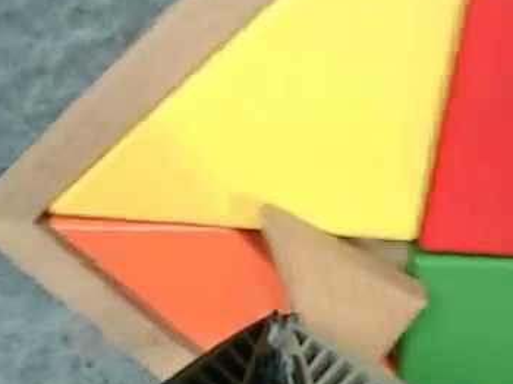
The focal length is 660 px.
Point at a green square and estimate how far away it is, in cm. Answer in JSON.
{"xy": [496, 320], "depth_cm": 13.3}
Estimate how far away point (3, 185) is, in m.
0.12
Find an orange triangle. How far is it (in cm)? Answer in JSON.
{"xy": [189, 276], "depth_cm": 13.3}
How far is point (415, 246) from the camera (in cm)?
12.8
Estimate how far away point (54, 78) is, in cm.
12.1
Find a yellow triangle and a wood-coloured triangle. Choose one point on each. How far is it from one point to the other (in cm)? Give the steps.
Yellow triangle: pixel (314, 78), depth ≈ 11.0 cm
Wood-coloured triangle: pixel (336, 276), depth ≈ 12.4 cm
Gap in the image plane ≈ 3.4 cm
Depth gap = 12.4 - 11.0 = 1.4 cm
Total distance = √(gap in the image plane² + depth gap²) = √(3.4² + 1.4²) = 3.7 cm
